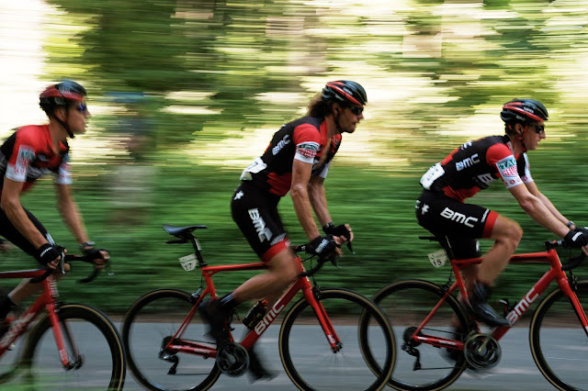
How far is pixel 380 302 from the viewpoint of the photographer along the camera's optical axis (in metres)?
4.97

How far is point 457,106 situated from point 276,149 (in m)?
5.13

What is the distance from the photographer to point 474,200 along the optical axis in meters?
7.66

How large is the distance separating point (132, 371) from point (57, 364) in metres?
0.66

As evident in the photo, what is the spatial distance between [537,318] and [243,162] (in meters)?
4.89

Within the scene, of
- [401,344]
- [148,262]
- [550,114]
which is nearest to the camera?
[401,344]

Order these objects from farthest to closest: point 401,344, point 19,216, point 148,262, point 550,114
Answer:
point 550,114, point 148,262, point 401,344, point 19,216

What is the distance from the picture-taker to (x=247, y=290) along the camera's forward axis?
457 centimetres

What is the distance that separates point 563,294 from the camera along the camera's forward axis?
4621 mm

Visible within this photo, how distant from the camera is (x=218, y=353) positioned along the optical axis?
4566 millimetres

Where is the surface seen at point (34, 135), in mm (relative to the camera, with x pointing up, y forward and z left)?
(343, 4191, 1481)

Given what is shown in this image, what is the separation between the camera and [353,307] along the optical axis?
4.57 meters

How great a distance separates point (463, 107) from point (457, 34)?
1045 millimetres

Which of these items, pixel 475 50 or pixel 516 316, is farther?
pixel 475 50

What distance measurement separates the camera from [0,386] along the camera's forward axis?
3707mm

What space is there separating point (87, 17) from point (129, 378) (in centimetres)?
623

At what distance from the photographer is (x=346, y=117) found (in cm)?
453

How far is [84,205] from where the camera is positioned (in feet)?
26.6

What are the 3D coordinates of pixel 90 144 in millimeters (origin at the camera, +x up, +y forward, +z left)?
(636, 9156, 2536)

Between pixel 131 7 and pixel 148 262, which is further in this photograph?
pixel 131 7

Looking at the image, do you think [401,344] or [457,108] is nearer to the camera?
[401,344]

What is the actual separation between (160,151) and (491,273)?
210 inches

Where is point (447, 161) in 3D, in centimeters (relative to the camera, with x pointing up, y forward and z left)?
(23, 498, -104)
